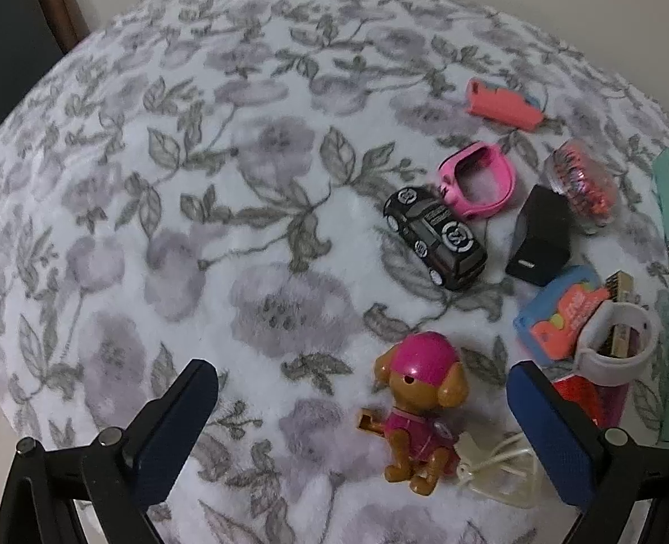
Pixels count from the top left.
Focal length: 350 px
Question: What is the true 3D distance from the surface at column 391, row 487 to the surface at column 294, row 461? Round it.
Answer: 5 cm.

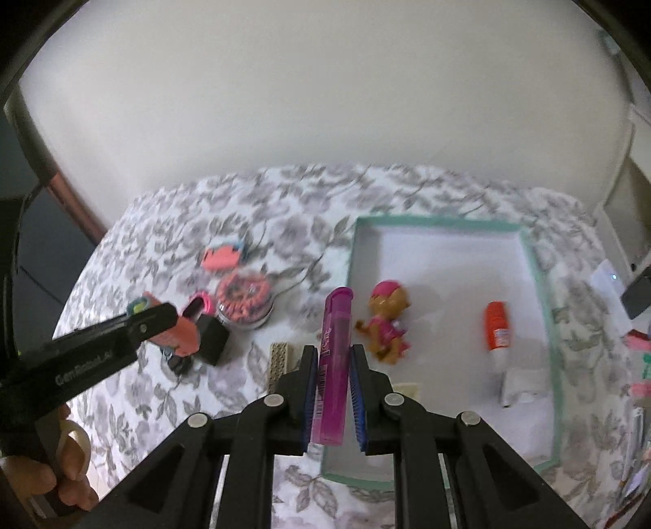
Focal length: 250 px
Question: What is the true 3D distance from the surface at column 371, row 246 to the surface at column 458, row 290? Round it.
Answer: 12 cm.

